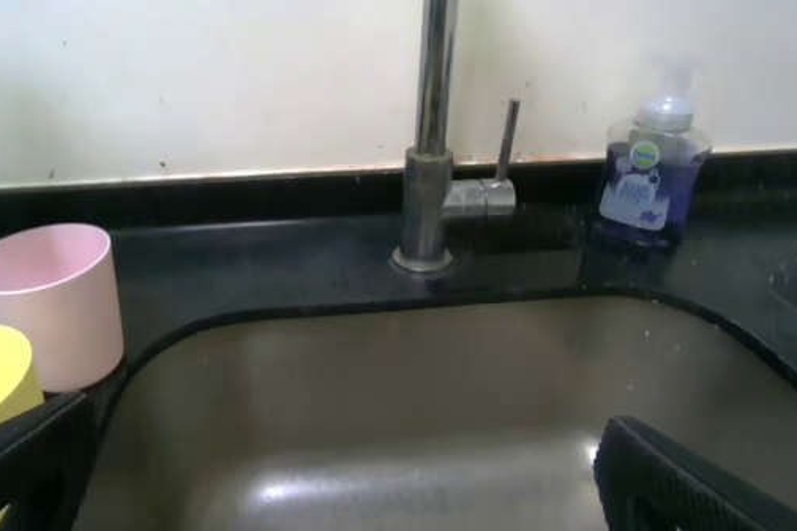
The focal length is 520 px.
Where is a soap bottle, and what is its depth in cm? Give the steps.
Location: (658, 150)
Endpoints: (640, 247), (672, 68)
Apparent span = sqrt((672 - 640)^2 + (247 - 68)^2) = 182 px
True span: about 15.9 cm
Depth = focal length * true span / apparent span = 520 * 15.9 / 182 = 45.4 cm
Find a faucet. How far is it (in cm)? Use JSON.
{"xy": [445, 199], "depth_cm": 41.5}
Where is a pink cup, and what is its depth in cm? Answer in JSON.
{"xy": [62, 255], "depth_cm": 33.1}
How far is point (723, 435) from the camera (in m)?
0.378
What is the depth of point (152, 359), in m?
0.352
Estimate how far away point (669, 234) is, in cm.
47.5
